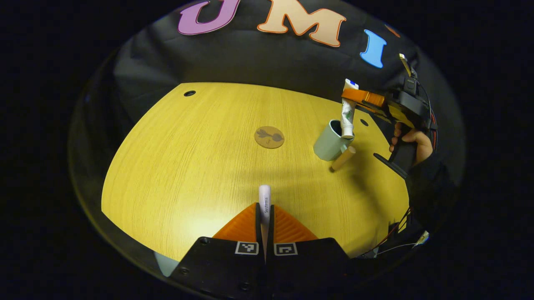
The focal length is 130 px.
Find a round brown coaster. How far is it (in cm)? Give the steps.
Pixel: (269, 137)
Edges: (254, 137), (284, 137)
Size in pixels = 284 - 254 = 30 px
True size ≈ 8.2 cm
Depth = focal length × true size / size in pixels = 130 × 8.2 / 30 = 35.5 cm
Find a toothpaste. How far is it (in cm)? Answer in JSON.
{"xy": [348, 113], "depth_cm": 22.3}
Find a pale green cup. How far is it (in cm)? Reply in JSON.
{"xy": [330, 142], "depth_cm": 27.9}
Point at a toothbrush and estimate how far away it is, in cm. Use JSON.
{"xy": [264, 201], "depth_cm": 13.8}
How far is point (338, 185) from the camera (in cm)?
28.8
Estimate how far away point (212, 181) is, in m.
0.250
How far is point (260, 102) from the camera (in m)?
0.464
